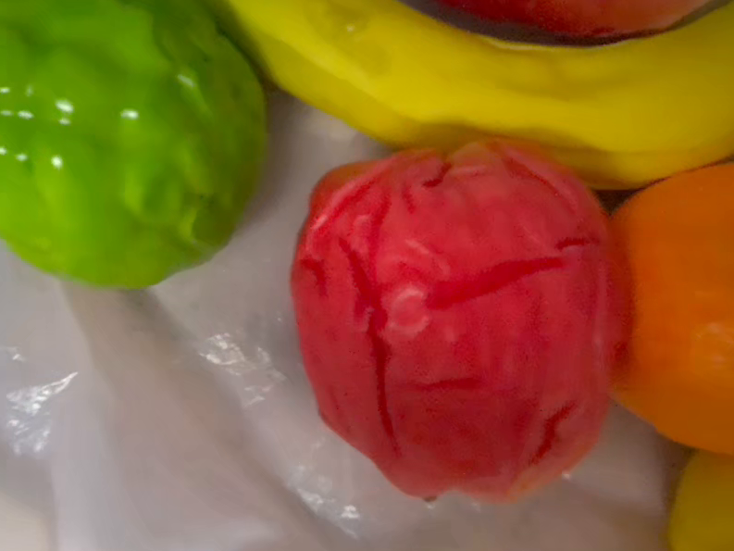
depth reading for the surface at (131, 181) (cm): 12
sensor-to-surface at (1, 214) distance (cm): 12
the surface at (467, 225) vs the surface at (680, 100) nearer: surface at (467, 225)
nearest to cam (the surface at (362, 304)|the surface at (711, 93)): surface at (362, 304)
